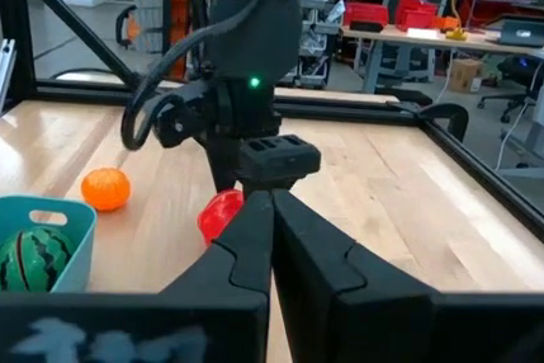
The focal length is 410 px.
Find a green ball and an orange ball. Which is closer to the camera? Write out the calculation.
Green ball: at (31, 259), depth ~ 29.4 cm
Orange ball: at (104, 185), depth ~ 43.6 cm
Compare the depths: 29.4 < 43.6
Closer to the camera: green ball
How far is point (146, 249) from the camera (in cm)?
39.3
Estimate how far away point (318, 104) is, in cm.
78.3
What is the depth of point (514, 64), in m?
3.365
